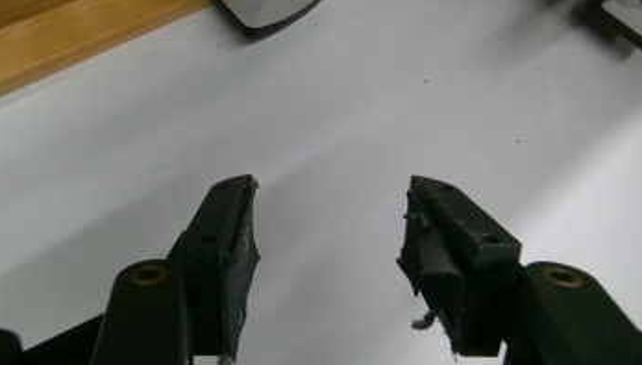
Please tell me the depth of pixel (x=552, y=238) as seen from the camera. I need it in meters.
Looks like 0.213 m.
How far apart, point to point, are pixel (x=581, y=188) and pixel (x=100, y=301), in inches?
Roughly 9.6 in in a straight line.
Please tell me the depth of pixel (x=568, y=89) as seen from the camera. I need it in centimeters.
Around 24.8 cm.
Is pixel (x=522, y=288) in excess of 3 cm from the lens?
yep
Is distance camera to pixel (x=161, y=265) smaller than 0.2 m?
yep
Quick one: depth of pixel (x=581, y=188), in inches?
It's about 9.0 in away.
